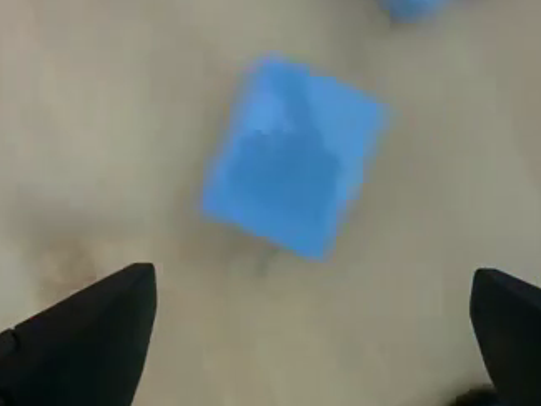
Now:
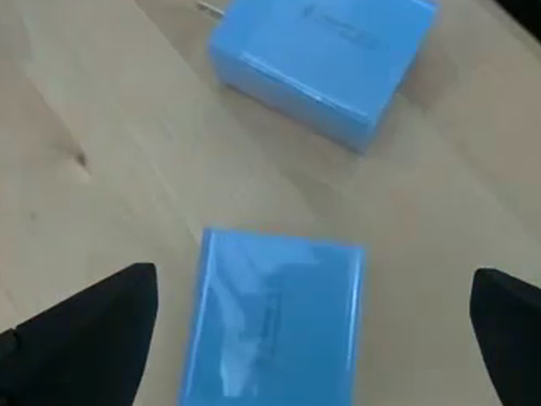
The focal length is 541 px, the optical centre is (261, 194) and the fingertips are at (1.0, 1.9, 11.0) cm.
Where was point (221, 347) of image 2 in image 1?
[249, 151]
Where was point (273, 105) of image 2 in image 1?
out of view
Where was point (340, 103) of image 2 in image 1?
out of view
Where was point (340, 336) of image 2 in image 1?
[343, 168]
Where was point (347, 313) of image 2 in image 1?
[353, 152]
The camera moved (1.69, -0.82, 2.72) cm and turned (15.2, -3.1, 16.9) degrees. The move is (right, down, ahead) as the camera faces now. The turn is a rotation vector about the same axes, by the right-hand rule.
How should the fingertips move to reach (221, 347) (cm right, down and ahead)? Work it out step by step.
Same point in image 1: (249, 151)
Lens distortion: small
With the camera's turn undone = (249, 151) rotated by (-15.2, 3.1, -16.9) degrees = (287, 295)
Disparity in x = 287 - 221 = 66 px
Pixels from centre = 287 - 261 = 26 px
Depth = (focal length · move right - pixels from centre · move ahead) / disparity = (541 · 1.69 - 26 · 2.72) / 66 = (914.29 - 70.72) / 66 = 843.57 / 66 = 12.8 cm
Right of the camera = (x - centre x) · depth / focal length = (221 - 261) · 12.8 / 541 = -0.9 cm
Down from the camera = (y - centre y) · depth / focal length = (347 - 194) · 12.8 / 541 = 3.6 cm
Offset = (right, down, depth) - fingertips = (-0.9, 3.6, 12.8) - (1.0, 1.9, 11.0) = (-1.9, 1.7, 1.8) cm
Between the fingers? no
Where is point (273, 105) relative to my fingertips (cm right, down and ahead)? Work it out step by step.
Same point in image 1: out of view, so can't triangulate
Depth ≈ 17.6 cm
Right of the camera = (x - centre x) · depth / focal length = (273 - 261) · 17.6 / 541 = 0.4 cm
Down from the camera = (y - centre y) · depth / focal length = (105 - 194) · 17.6 / 541 = -2.9 cm
Offset = (right, down, depth) - fingertips = (0.4, -2.9, 17.6) - (1.0, 1.9, 11.0) = (-0.6, -4.8, 6.6) cm
Between the fingers? no
